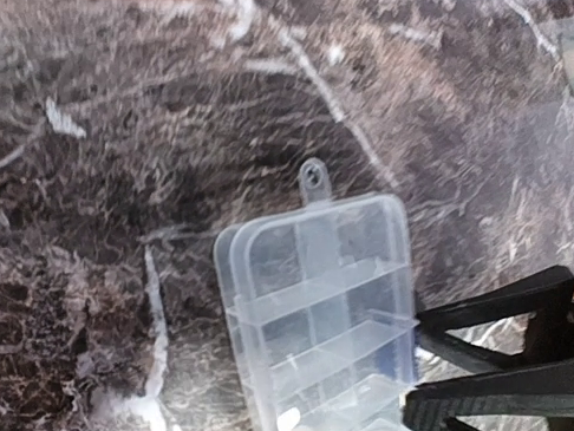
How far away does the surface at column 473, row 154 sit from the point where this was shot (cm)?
about 20.8 cm
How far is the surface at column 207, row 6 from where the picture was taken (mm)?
about 116 mm
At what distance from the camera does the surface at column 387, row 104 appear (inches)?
about 6.5 in
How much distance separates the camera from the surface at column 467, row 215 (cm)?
about 20.3 cm
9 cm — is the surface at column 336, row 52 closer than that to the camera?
nope
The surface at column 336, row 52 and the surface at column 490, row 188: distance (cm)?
about 13.4 cm
